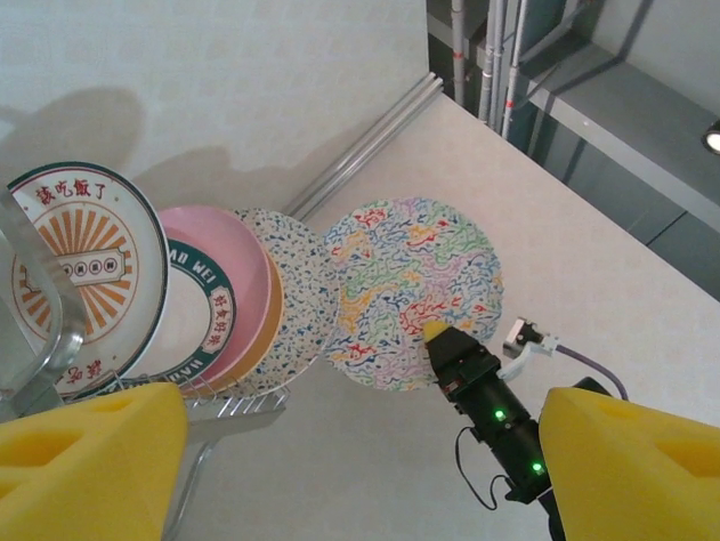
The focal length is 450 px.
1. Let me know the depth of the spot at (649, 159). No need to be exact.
279 centimeters
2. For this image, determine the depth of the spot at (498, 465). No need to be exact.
68 centimeters
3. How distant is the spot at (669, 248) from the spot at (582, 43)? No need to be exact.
167 centimeters
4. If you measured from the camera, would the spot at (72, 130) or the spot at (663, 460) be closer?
the spot at (663, 460)
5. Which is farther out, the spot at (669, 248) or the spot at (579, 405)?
the spot at (669, 248)
